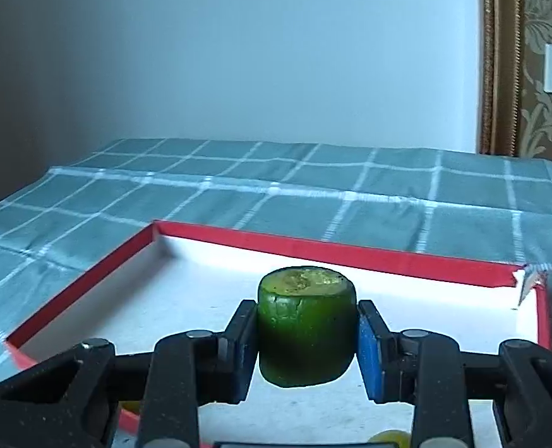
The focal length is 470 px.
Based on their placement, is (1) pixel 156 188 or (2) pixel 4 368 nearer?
(2) pixel 4 368

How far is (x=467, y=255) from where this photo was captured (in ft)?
1.30

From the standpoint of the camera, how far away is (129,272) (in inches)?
15.50

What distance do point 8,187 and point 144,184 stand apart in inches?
26.56

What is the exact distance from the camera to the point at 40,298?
1.270ft

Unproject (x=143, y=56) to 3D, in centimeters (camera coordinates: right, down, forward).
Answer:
(-27.5, -33.8, 89.4)

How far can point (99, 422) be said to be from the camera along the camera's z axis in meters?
0.07

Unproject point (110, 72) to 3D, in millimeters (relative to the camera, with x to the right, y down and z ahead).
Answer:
(-353, -313, 916)

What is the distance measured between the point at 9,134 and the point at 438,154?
954 millimetres

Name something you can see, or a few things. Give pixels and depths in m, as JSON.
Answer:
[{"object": "red box", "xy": [83, 283], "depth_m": 0.347}]

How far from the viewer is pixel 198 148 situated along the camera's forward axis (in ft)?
2.40

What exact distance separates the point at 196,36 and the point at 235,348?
0.87 m

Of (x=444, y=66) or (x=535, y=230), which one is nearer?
(x=535, y=230)

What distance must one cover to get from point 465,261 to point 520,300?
0.169ft

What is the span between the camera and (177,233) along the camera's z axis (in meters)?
0.42

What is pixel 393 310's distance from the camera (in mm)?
330

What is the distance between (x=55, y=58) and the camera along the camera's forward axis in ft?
3.00
